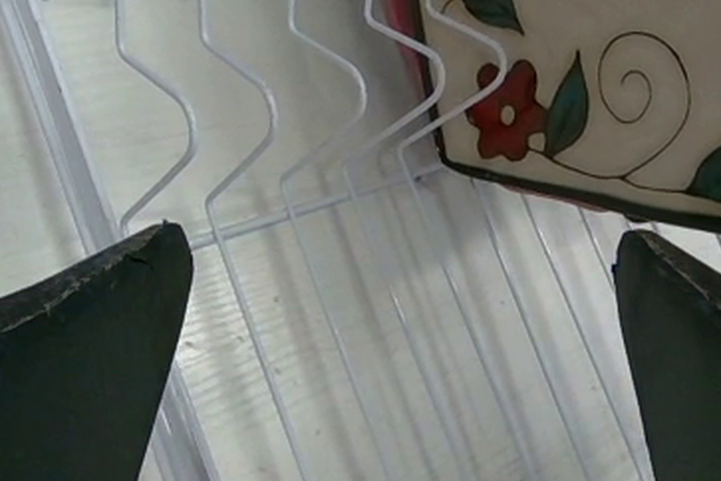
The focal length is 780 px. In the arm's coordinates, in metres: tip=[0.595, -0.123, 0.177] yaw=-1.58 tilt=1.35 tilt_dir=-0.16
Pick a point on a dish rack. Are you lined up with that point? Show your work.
Dish rack: pixel (398, 440)
Where the gripper would land if it went straight down: (159, 358)
Gap right in the image ≈ 0.098 m
Gap up in the image ≈ -0.022 m
Image right, in the arm's axes = (cos(yaw), sin(yaw)) = (cos(-1.58), sin(-1.58)) = (-0.009, -1.000)
Image up, in the arm's axes = (-sin(yaw), cos(yaw)) = (1.000, -0.009)
Move = gap right × image right + gap up × image up = 0.098 × (-0.009, -1.000) + (-0.022) × (1.000, -0.009) = (-0.023, -0.098) m
Target = tip + move = (0.595, -0.123) + (-0.023, -0.098) = (0.572, -0.221) m
Length of the move = √((-0.023)² + (-0.098)²) = 0.101 m
Lined up (within 0.02 m)? 0.101 ≥ 0.02, so no
